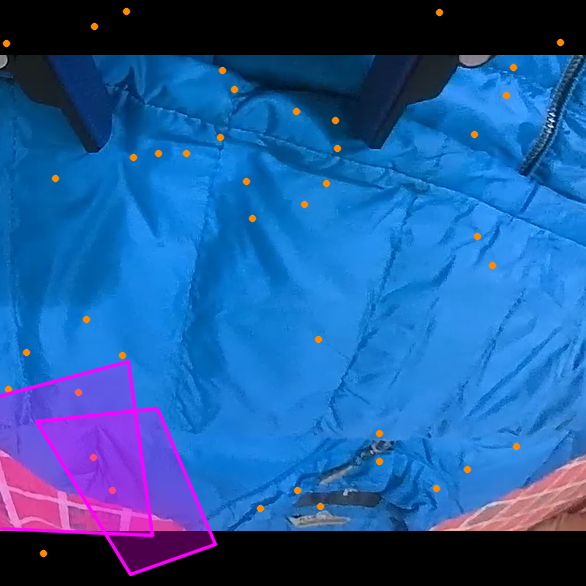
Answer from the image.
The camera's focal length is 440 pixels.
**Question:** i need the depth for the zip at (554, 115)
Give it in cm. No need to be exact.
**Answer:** 14 cm

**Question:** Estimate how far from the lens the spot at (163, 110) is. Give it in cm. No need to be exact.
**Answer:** 11 cm

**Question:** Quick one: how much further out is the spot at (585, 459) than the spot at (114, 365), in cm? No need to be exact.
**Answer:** 22 cm

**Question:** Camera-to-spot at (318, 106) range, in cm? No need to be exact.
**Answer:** 12 cm

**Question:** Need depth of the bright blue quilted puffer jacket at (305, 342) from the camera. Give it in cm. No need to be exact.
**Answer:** 16 cm

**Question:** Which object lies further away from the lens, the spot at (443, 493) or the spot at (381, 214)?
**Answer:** the spot at (443, 493)

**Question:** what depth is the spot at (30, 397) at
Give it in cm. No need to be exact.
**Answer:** 16 cm

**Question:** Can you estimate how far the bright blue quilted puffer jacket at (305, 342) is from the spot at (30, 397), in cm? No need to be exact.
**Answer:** 12 cm

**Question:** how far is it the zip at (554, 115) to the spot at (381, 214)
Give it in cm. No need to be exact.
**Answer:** 8 cm

